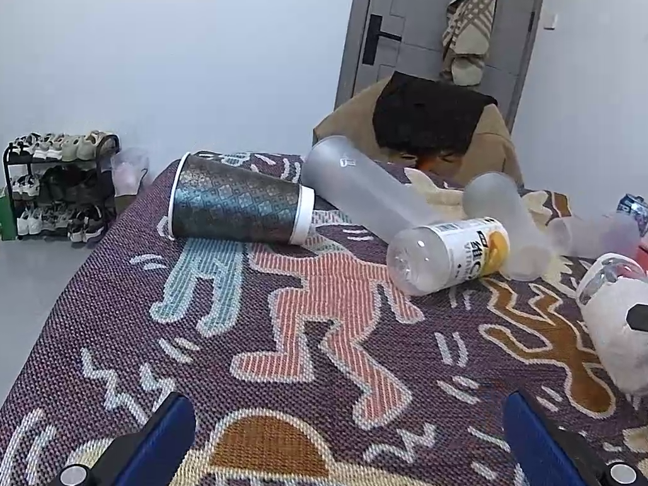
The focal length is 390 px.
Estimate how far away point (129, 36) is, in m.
1.255
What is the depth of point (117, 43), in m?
1.260
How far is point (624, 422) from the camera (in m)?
0.256
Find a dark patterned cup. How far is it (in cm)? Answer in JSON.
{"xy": [215, 199], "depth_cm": 33.8}
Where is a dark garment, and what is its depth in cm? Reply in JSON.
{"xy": [418, 116], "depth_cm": 97.3}
